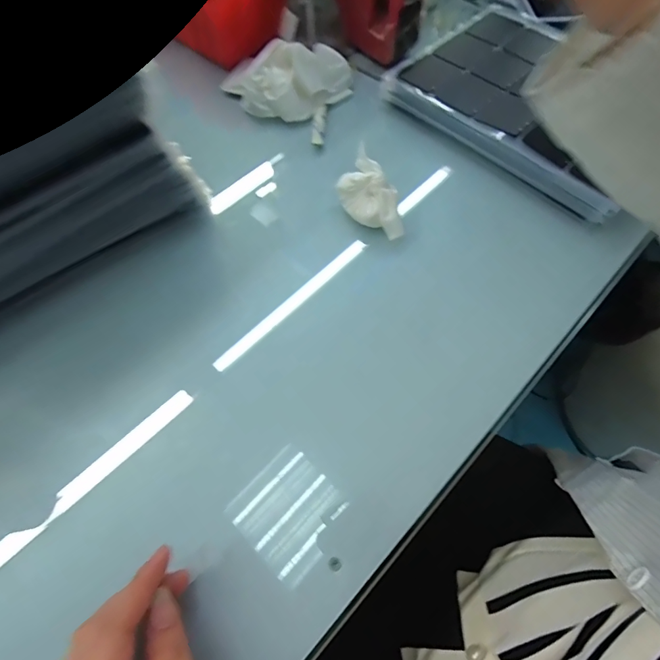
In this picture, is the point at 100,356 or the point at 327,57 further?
the point at 100,356

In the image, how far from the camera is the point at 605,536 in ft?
0.999

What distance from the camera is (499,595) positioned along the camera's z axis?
32.3 cm

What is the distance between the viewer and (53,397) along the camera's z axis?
0.495m

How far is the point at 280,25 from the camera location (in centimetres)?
47.7

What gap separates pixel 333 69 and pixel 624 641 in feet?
1.820

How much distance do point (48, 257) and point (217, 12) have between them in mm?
338

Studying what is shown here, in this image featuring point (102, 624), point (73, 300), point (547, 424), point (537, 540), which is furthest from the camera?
point (547, 424)

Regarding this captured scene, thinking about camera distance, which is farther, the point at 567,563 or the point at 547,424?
the point at 547,424

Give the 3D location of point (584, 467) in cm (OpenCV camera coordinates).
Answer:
(25.2, 13.6, 40.2)

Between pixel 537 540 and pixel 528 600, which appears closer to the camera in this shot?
pixel 528 600

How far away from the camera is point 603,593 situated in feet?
0.969

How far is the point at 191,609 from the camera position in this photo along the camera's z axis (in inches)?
9.54

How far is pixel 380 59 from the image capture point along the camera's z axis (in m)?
0.501

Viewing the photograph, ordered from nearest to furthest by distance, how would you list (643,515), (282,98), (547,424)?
(643,515)
(282,98)
(547,424)

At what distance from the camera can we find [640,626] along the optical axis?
22.9cm

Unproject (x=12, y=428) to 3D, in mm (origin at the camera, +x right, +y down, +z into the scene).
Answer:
(-349, 109, 445)

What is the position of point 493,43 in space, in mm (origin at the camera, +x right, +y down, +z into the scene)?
(186, -327, 462)

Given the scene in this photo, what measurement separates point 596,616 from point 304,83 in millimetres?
547

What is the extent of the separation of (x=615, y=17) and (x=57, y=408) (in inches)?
24.12

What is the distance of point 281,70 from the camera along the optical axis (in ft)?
1.476

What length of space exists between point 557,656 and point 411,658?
112 millimetres

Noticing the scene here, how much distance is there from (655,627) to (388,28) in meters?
0.572
